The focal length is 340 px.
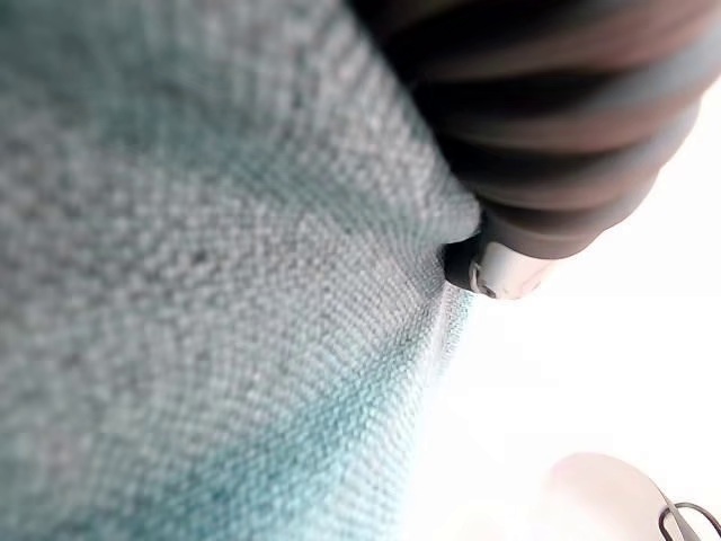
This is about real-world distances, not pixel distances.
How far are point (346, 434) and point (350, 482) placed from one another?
0.011 m

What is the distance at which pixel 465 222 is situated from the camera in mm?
78

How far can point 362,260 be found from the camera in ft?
0.254

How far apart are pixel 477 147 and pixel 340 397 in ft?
0.202

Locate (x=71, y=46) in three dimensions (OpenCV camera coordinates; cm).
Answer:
(-3.4, -2.6, 3.8)

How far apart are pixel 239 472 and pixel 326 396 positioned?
0.94 inches

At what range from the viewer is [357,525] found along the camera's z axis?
0.080 m

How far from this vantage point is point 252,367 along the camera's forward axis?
7.3 centimetres

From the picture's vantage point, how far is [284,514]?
0.075 meters

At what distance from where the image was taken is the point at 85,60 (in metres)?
0.041

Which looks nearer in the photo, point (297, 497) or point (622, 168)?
point (622, 168)

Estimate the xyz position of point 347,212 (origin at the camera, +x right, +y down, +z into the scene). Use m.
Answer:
(-0.005, -0.014, 0.069)

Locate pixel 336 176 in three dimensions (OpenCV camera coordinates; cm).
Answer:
(-0.6, -1.9, 6.1)

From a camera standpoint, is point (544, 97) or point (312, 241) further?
point (312, 241)

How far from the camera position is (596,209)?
65mm

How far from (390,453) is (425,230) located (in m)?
0.057

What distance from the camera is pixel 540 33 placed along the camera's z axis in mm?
49

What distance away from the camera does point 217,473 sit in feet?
0.238

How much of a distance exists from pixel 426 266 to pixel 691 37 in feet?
0.195

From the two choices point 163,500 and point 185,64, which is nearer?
point 185,64

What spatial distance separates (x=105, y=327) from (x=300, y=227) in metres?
0.037
